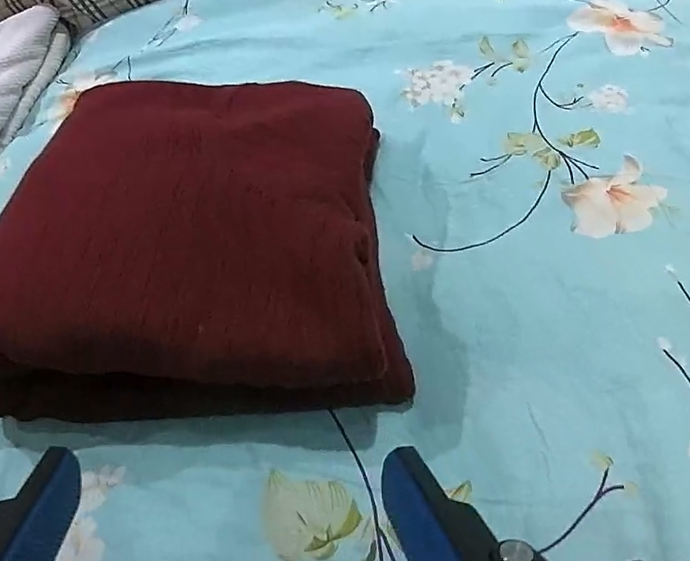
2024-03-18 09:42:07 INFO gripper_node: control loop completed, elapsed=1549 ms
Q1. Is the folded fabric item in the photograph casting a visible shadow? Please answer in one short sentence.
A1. Yes, it casts a soft shadow on the surface around it.

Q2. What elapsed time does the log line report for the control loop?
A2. 1549 ms

Q3. From where this photo was taken, how far away is the light blue floral bed sheet @ (590, 359)?
A3. Approximately 17.7 cm

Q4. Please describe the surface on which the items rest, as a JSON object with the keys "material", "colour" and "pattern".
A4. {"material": "fabric", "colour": "light blue", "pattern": "floral"}

Q5. What's the range from the camera to the dark red knitted garment @ (188, 257)?
A5. Approximately 19.2 cm

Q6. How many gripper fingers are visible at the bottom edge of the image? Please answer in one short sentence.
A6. Two gripper fingers are visible.

Q7. need distance the light blue floral bed sheet @ (590, 359) to the dark red knitted garment @ (188, 257)
A7. Approximately 17.0 cm

